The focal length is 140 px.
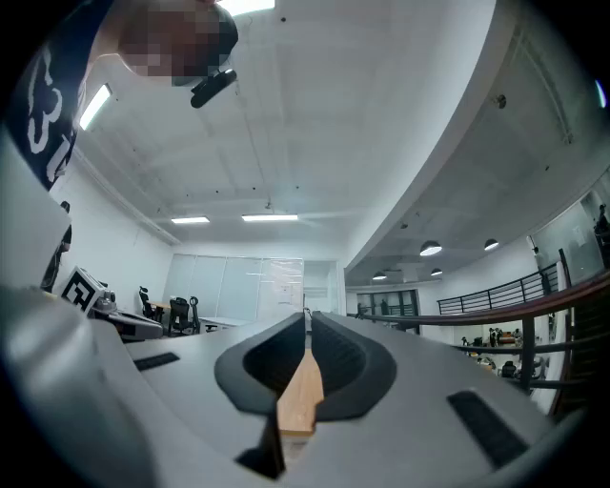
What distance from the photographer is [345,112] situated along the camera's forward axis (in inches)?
73.21

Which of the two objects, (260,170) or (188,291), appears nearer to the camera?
(260,170)

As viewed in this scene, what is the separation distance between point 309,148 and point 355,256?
2370mm

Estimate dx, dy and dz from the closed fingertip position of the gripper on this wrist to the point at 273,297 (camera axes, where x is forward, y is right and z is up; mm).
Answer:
(3323, -893, -1325)

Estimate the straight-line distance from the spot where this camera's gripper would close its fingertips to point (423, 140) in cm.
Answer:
154.6

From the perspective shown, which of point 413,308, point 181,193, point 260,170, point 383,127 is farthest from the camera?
point 413,308

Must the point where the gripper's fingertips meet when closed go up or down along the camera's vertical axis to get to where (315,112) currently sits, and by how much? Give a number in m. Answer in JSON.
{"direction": "up", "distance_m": 2.205}

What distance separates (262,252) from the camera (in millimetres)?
3991

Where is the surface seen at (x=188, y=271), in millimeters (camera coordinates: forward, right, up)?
(3714, -3795, -887)

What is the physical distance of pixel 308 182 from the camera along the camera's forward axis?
3207 mm

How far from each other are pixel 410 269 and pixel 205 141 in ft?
24.608

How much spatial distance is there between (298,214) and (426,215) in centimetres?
357.6

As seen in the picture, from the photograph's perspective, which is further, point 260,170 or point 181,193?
point 181,193

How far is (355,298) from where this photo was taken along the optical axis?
20.340 feet

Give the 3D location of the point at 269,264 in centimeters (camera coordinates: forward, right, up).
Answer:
(382.4, -108.2, -58.7)

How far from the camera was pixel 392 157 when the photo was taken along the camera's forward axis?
145.0cm

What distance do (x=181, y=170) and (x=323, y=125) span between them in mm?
3511

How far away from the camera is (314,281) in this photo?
6175mm

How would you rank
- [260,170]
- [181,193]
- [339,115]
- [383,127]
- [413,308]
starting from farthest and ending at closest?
1. [413,308]
2. [181,193]
3. [260,170]
4. [339,115]
5. [383,127]

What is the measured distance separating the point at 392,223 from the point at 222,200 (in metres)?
4.191

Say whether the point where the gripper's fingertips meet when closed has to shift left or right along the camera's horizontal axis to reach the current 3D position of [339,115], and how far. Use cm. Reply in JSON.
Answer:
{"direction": "right", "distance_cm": 52.0}

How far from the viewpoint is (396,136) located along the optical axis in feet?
4.167

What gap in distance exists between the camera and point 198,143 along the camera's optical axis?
2.202 metres

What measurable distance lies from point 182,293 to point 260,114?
16.451 feet

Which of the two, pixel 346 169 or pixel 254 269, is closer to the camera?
pixel 346 169

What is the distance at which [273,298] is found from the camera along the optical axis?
3417 millimetres

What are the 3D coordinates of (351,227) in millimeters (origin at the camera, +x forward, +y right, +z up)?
(3502, 1055, 392)
